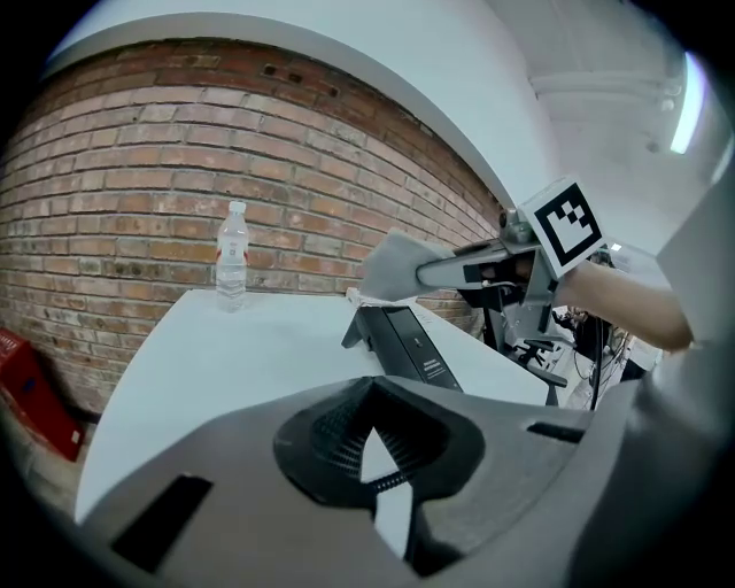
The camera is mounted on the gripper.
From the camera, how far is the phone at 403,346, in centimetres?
The depth is 25.6 centimetres.
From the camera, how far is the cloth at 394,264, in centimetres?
The depth is 22.0 centimetres.
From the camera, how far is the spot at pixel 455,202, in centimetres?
The depth is 72.4 centimetres.
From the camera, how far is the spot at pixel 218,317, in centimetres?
The depth is 28.9 centimetres.
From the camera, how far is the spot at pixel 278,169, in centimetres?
The depth is 36.1 centimetres.
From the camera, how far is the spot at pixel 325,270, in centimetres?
The depth is 53.4 centimetres.
